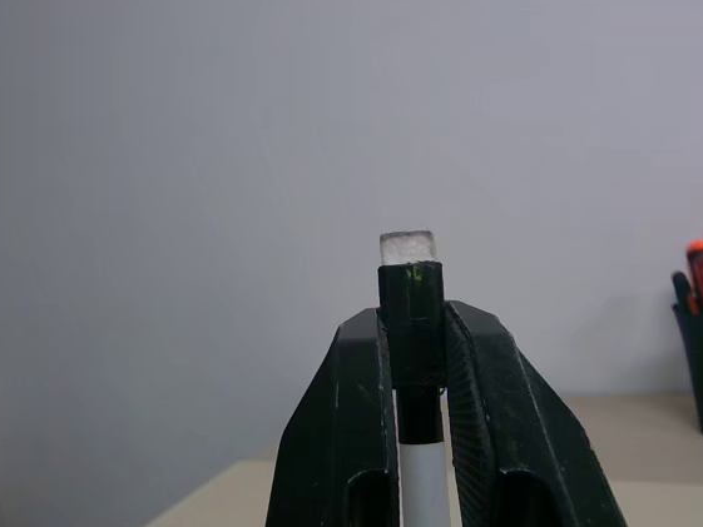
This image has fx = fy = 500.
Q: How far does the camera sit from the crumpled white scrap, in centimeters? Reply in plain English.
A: I can't spot any crumpled white scrap.
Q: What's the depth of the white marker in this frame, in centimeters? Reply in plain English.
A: The depth is 9.8 centimetres.
